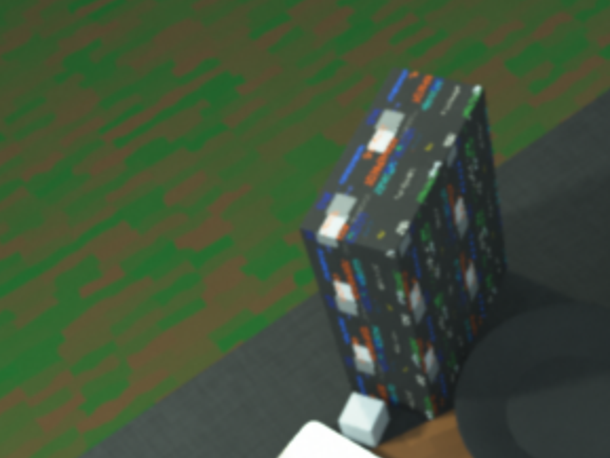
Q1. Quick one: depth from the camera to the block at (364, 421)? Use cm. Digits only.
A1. 98.0

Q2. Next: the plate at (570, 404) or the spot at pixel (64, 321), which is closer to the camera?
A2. plate at (570, 404)

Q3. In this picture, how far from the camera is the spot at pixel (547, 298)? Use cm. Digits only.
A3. 104.6

